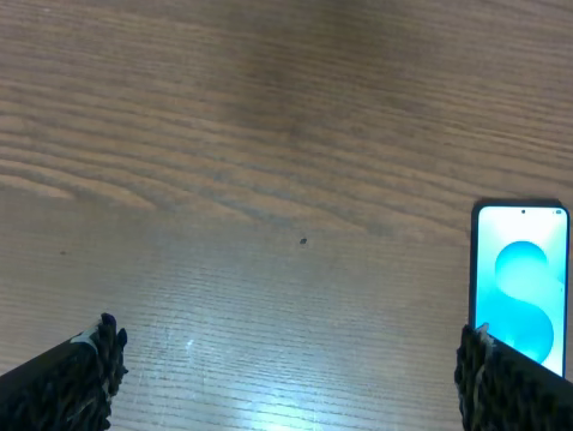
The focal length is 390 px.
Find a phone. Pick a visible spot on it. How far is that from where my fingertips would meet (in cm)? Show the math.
Where the fingertips would meet: at (289, 353), depth ≈ 9.5 cm
Phone: at (520, 227), depth ≈ 30.0 cm
Ahead = object depth - fingertip depth = 30.0 - 9.5 = 20.5 cm
Right of the fingertips ≈ 17.7 cm
Down from the fingertips ≈ -2.4 cm
Straight-line distance = √(ahead² + right² + down²) = √(20.5² + 17.7² + (-2.4)²) = 27.2 cm
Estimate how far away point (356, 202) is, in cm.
30.0
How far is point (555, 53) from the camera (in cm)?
30.9
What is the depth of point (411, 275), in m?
0.303
